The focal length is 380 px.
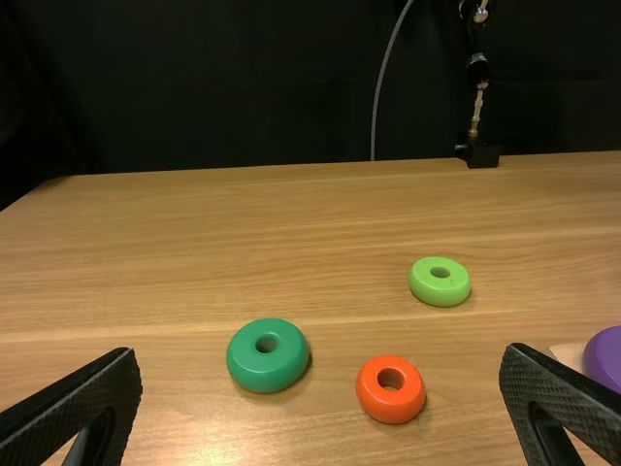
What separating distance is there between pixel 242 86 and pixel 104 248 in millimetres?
371

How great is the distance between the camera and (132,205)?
1.664 ft

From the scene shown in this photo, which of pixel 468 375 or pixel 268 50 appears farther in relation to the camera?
pixel 268 50

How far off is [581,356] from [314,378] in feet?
0.582

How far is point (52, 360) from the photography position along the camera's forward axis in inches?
11.22

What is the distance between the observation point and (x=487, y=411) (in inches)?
9.37

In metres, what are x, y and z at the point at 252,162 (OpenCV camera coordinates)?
(-0.116, -0.130, 0.723)

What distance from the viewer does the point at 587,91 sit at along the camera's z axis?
700 mm

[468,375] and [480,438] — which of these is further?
[468,375]

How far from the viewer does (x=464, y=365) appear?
26.9 cm

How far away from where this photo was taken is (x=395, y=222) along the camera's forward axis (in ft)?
1.460

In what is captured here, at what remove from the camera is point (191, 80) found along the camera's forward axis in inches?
25.30

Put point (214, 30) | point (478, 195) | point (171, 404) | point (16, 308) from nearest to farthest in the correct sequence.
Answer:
1. point (171, 404)
2. point (16, 308)
3. point (478, 195)
4. point (214, 30)

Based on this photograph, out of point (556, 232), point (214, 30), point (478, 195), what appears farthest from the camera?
point (214, 30)

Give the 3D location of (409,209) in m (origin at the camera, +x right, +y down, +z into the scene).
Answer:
(0.120, -0.027, 0.472)

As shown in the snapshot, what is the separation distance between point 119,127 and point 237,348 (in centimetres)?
57.9

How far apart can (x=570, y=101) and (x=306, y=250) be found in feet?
2.098

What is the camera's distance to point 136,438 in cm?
23.0

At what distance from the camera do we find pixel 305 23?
1.984 ft

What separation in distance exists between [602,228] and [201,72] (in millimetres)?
615

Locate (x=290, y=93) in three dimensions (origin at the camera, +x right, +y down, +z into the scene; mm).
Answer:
(-40, -239, 660)

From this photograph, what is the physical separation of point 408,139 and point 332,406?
1.856 feet

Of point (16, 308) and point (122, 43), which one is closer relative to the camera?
point (16, 308)
